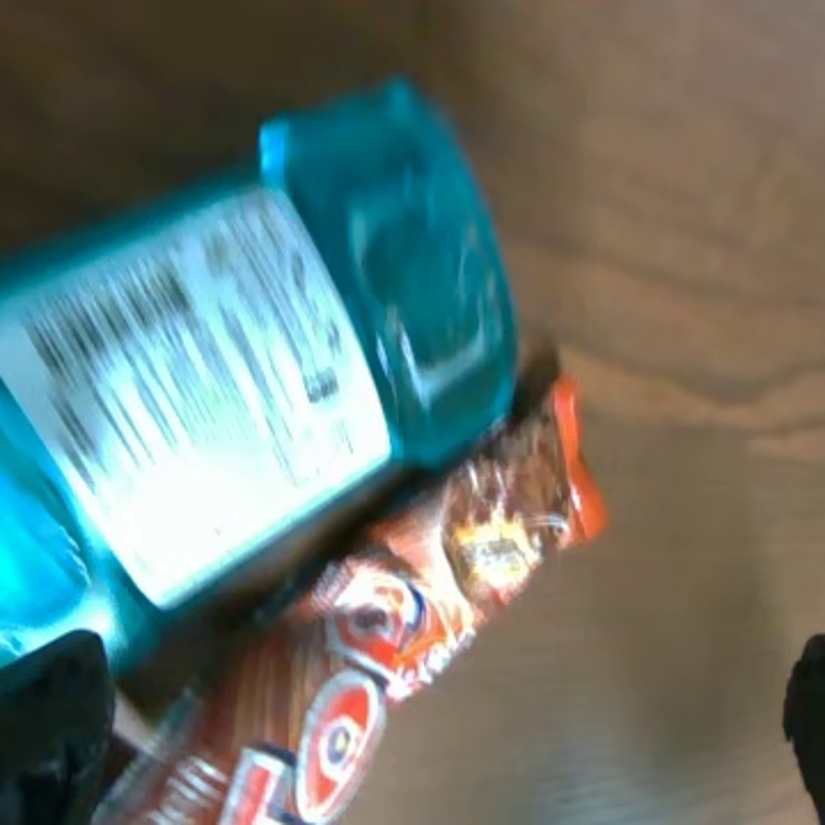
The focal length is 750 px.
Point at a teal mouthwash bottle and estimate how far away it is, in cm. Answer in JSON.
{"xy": [14, 450], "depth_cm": 11.5}
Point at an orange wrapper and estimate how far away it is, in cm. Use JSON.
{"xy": [260, 759], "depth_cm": 15.3}
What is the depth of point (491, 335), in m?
0.157
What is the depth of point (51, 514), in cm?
11.9
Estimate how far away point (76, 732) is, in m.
0.088
